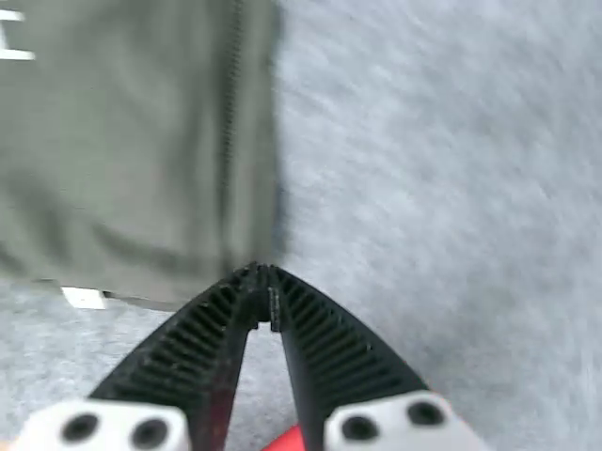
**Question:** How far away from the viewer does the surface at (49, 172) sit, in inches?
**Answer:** 8.1 inches

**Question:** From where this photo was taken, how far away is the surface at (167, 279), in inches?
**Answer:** 8.8 inches

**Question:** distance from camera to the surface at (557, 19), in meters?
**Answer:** 0.186 meters

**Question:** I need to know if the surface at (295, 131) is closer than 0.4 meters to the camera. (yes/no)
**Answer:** yes

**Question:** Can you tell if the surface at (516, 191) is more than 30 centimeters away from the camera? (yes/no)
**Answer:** no

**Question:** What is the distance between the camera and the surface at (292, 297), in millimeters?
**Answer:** 120 millimeters

